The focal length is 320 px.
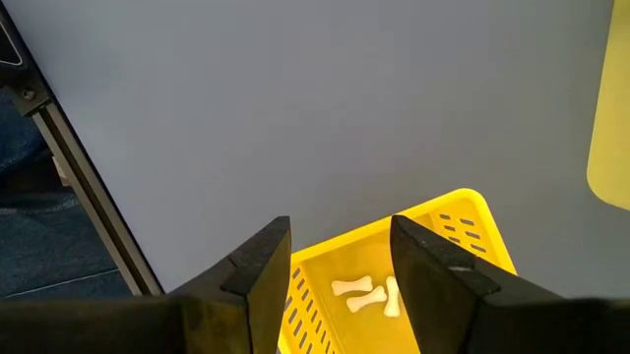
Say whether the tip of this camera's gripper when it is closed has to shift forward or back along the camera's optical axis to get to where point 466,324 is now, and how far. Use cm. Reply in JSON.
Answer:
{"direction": "back", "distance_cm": 4.5}

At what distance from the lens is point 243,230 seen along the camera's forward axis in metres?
0.213

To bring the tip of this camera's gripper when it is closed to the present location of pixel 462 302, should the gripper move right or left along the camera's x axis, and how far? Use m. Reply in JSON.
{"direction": "right", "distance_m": 0.020}

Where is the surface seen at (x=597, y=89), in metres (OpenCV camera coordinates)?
(0.163, -0.050, 0.183)

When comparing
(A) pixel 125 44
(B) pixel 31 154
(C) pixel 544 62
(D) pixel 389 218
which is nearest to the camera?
(D) pixel 389 218

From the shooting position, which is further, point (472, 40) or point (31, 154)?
point (31, 154)

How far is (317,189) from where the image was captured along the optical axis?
20.5cm

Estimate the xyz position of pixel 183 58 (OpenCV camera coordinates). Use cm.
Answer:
(-8.6, -7.8, 20.8)

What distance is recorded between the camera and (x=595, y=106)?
184 millimetres

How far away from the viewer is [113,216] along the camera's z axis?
8.73 inches

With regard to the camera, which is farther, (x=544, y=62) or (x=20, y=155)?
(x=20, y=155)

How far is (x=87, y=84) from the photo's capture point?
8.55 inches

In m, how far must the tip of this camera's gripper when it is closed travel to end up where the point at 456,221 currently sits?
0.090

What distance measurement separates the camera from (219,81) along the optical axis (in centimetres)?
20.7

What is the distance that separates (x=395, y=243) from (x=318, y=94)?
12.5cm

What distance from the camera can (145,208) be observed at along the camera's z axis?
0.220 metres

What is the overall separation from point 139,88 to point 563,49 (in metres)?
0.264

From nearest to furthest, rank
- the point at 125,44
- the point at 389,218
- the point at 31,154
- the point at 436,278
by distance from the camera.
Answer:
1. the point at 436,278
2. the point at 389,218
3. the point at 125,44
4. the point at 31,154

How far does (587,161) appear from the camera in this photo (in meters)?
0.186

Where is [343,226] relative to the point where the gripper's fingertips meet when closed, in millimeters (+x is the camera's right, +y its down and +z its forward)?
(8, 13, 96)

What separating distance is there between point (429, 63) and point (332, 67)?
0.059 metres

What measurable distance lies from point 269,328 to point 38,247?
1.022ft

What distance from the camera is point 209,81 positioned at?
0.681 feet

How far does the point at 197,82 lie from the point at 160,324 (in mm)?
199

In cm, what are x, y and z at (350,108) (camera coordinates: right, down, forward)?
(2.2, -4.3, 19.9)

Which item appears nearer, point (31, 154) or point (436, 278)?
point (436, 278)

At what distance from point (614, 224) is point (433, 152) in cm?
11.3
